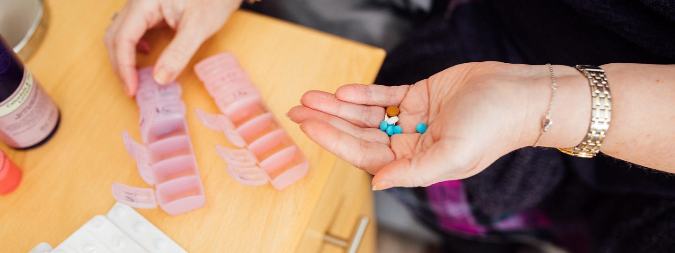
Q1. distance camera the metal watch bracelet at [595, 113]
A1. approx. 33.8 cm

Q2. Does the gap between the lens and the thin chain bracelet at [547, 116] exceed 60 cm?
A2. nope

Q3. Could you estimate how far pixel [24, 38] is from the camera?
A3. approx. 41.4 cm

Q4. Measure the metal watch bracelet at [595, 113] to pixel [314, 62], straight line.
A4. approx. 21.0 cm

